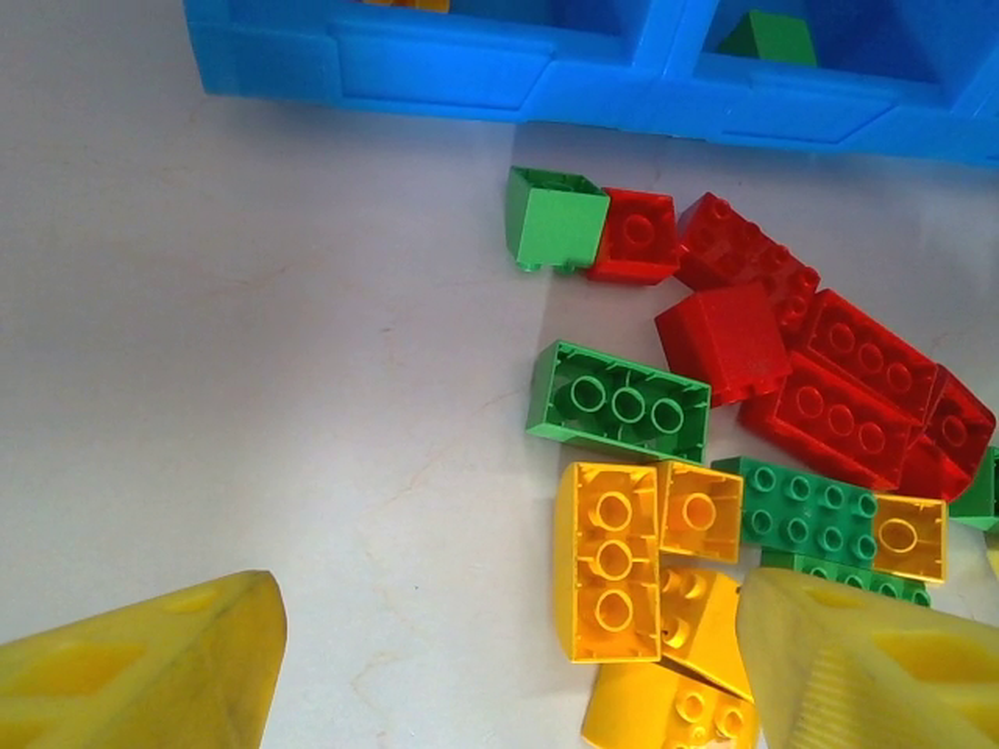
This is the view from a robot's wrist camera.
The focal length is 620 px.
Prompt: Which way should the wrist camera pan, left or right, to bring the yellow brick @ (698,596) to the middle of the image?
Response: right

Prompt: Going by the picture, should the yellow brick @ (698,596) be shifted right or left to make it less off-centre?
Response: left

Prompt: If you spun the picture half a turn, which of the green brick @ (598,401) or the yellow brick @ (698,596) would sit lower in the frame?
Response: the green brick

